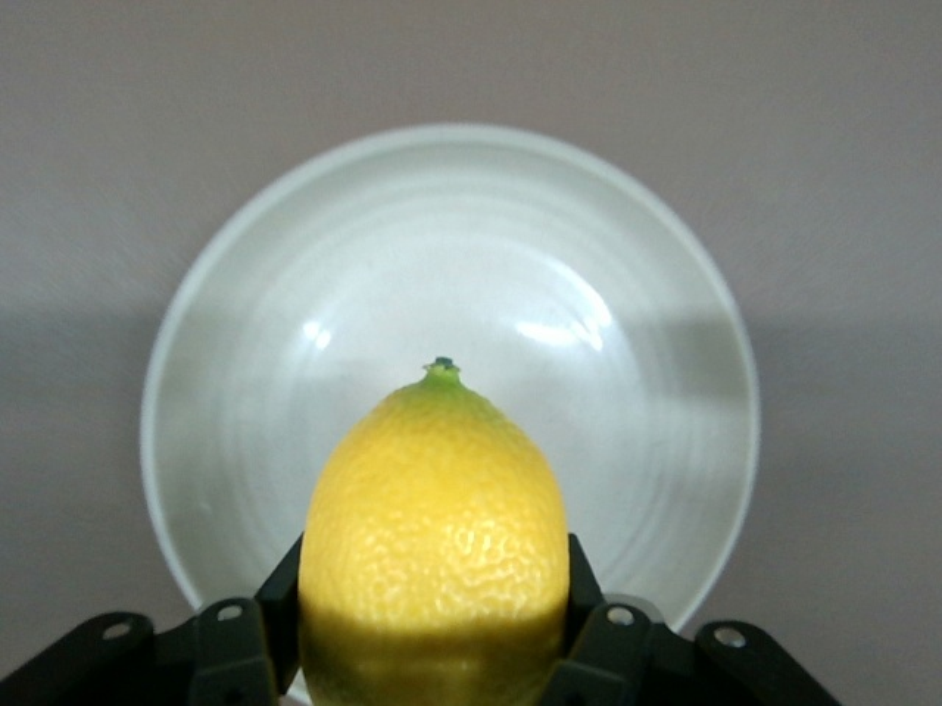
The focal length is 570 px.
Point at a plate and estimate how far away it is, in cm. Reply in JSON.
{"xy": [495, 249], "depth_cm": 19.1}
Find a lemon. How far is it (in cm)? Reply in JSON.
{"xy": [433, 574], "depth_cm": 11.4}
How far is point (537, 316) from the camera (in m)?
0.196
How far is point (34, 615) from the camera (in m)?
0.191
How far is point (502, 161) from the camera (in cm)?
17.9
